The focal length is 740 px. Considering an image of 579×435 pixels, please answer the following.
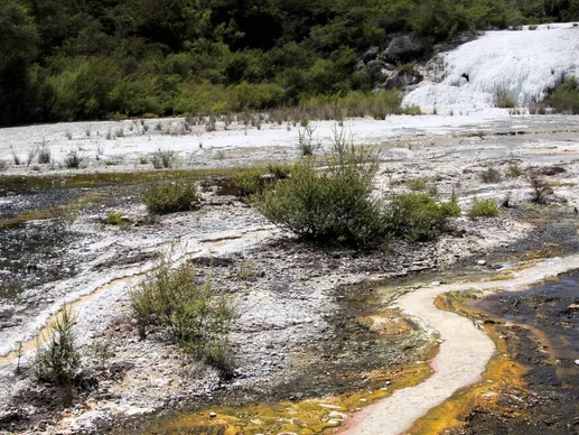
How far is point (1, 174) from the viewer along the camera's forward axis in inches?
639

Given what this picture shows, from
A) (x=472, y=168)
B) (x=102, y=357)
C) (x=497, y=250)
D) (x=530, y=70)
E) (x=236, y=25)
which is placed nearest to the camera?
(x=102, y=357)

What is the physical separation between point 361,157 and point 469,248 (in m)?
1.80

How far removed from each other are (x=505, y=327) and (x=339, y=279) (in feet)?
6.93

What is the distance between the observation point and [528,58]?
3544cm

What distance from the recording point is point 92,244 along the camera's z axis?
958cm

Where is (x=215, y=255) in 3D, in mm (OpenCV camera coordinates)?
(-887, 450, 8889)

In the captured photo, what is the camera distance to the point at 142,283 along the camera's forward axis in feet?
21.8

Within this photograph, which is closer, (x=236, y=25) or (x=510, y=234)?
(x=510, y=234)

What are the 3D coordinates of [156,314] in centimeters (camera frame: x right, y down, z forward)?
(-118, 86, 657)

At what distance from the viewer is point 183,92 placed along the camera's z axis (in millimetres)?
35070

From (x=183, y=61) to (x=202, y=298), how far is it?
35.4 meters

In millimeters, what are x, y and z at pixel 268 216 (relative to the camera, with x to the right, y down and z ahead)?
(-276, -7, 9591)

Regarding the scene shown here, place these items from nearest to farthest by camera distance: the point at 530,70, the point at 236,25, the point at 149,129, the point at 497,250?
the point at 497,250, the point at 149,129, the point at 530,70, the point at 236,25

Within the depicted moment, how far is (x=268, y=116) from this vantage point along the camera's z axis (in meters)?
28.7

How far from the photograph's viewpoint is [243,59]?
42223mm

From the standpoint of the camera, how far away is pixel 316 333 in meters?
6.55

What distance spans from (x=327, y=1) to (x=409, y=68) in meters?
12.2

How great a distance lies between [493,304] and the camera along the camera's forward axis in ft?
23.8

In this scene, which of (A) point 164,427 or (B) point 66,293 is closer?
(A) point 164,427

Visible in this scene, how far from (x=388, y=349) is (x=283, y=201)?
3.64 meters

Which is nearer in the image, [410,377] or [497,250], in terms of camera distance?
[410,377]

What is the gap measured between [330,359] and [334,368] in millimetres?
187
